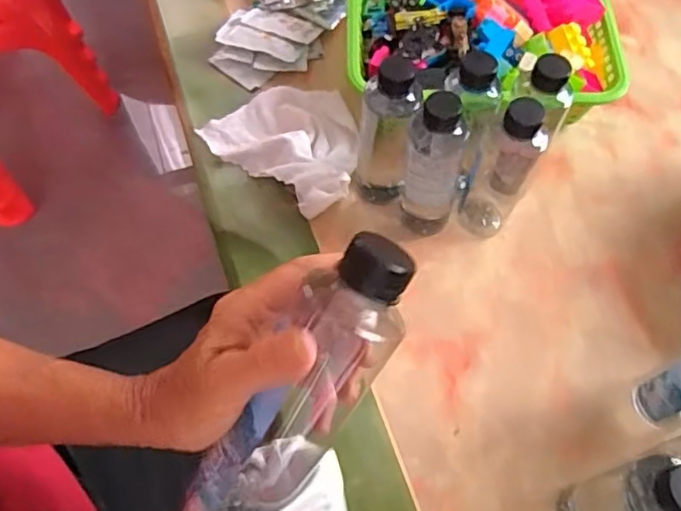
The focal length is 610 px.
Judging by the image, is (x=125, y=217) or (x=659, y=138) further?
(x=125, y=217)

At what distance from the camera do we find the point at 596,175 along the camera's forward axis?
2.240 ft

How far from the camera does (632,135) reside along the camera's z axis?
27.81 inches

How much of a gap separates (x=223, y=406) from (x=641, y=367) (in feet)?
1.467

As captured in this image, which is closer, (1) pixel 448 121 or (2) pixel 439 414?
(1) pixel 448 121

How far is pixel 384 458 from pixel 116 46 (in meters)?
1.468

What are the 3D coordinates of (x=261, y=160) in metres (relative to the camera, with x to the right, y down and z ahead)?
(-0.086, -0.104, 0.665)

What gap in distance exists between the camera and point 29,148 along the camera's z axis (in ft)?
4.394

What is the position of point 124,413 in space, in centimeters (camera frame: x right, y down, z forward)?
(-10.8, 7.9, 30.5)

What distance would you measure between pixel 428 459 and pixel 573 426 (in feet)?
0.449

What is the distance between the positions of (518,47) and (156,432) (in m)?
0.561

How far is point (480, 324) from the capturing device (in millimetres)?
597

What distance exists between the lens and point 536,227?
25.70 inches

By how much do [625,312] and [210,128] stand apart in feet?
1.601

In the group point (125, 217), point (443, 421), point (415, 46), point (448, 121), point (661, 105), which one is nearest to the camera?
point (448, 121)

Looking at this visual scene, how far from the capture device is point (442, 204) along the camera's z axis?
62.7 centimetres

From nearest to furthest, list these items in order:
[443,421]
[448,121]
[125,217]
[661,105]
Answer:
[448,121] → [443,421] → [661,105] → [125,217]

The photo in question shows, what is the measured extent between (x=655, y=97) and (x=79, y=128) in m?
1.129

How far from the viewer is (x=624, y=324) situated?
23.48 inches

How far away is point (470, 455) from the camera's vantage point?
540 mm

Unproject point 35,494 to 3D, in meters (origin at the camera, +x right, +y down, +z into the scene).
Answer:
(-0.192, 0.150, 0.384)

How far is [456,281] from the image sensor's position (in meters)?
0.615

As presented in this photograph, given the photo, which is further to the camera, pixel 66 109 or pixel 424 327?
pixel 66 109
